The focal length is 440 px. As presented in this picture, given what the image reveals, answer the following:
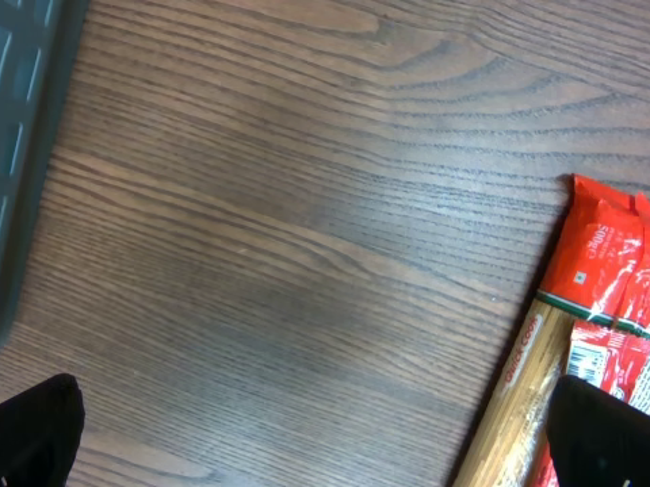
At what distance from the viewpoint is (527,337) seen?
24.0 centimetres

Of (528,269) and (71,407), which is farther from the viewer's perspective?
(528,269)

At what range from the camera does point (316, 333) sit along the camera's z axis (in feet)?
0.851

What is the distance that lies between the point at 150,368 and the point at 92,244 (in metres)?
0.083

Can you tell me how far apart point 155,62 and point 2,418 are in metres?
0.227

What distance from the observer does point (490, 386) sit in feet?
0.848

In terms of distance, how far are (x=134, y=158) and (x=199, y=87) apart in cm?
5.7

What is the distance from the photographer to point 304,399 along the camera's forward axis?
0.263 metres

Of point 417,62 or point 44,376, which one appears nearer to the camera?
point 417,62

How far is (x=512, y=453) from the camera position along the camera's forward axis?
0.236 m

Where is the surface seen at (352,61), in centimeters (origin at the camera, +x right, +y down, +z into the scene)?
(1.5, -10.1, 24.4)

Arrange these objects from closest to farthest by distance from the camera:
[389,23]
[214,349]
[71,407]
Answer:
[71,407]
[389,23]
[214,349]

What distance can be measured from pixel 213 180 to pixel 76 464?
203 millimetres

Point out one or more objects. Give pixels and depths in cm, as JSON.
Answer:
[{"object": "red packet", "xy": [619, 311], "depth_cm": 21.7}]

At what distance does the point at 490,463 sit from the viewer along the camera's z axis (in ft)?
0.787

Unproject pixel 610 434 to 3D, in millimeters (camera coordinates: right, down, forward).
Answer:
(48, 32, 75)

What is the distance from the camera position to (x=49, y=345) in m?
0.266

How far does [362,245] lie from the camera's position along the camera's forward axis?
0.832ft
